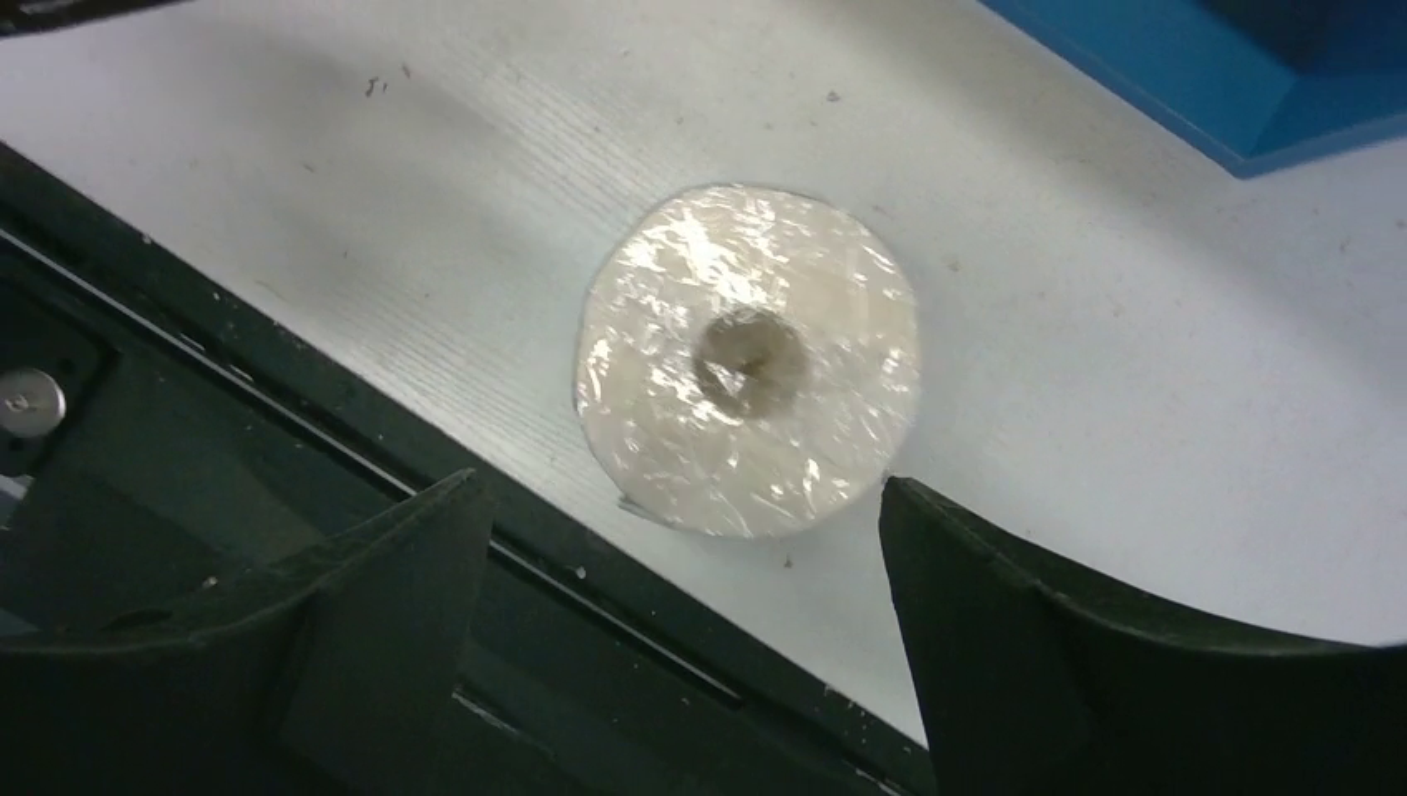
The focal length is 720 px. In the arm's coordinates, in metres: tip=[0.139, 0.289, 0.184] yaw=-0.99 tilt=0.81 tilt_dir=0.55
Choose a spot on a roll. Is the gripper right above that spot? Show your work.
Roll: pixel (749, 349)
Where the gripper would land: (678, 441)
Gap right in the picture ≈ 0.022 m
Gap up in the picture ≈ 0.028 m
Picture right, in the arm's axes = (cos(yaw), sin(yaw)) = (cos(-0.99), sin(-0.99)) = (0.549, -0.836)
Picture up, in the arm's axes = (-sin(yaw), cos(yaw)) = (0.836, 0.549)
Move = gap right · picture right + gap up · picture up = 0.022 · (0.549, -0.836) + 0.028 · (0.836, 0.549) = (0.035, -0.003) m
Goal = tip + move = (0.139, 0.289) + (0.035, -0.003) = (0.174, 0.286) m
Length of the move = √(0.035² + (-0.003)²) = 0.035 m
Lined up (within 0.02 m)? 0.035 ≥ 0.02, so no
